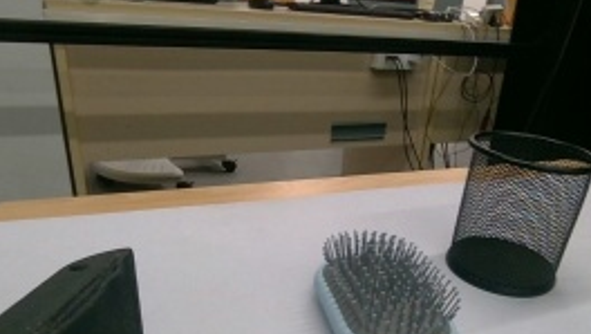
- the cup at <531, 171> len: 12.3 centimetres.
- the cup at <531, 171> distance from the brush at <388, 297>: 12.4 centimetres.
